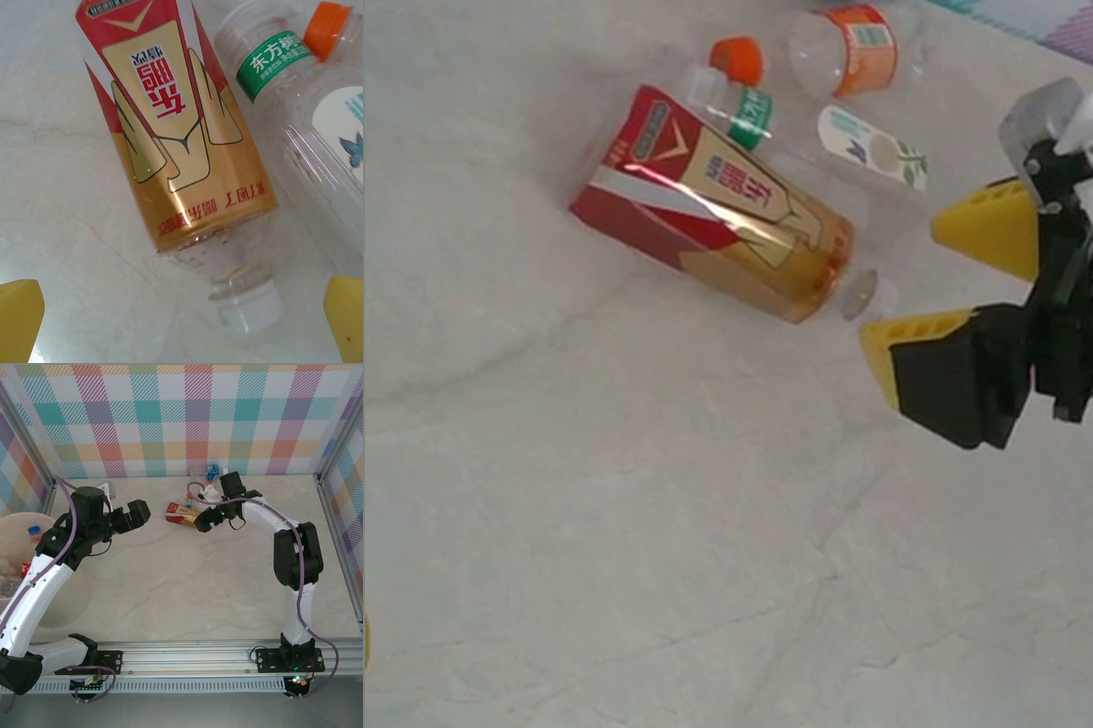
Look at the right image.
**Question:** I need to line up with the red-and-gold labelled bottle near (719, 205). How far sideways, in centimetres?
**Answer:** Estimate: 3.1 centimetres left.

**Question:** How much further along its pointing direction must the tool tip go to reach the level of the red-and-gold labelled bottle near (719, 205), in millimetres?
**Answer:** Roughly 320 millimetres ahead of the tips.

